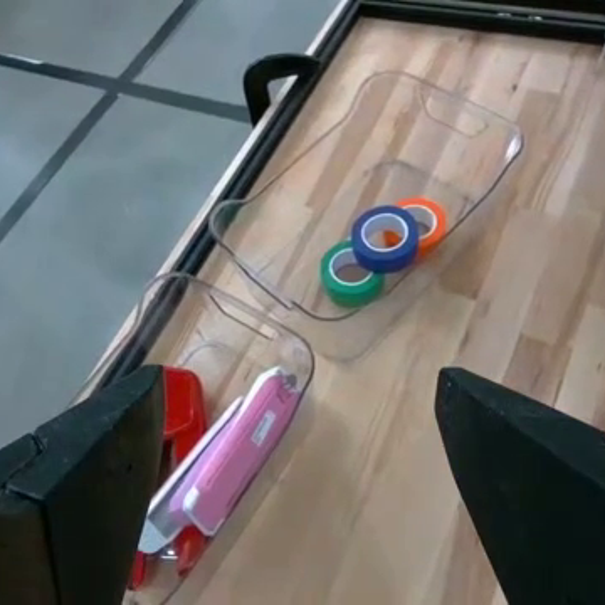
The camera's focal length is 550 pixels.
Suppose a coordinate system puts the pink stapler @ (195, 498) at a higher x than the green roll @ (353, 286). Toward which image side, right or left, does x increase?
left
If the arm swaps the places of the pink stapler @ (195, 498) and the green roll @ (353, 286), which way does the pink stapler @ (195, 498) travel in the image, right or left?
right
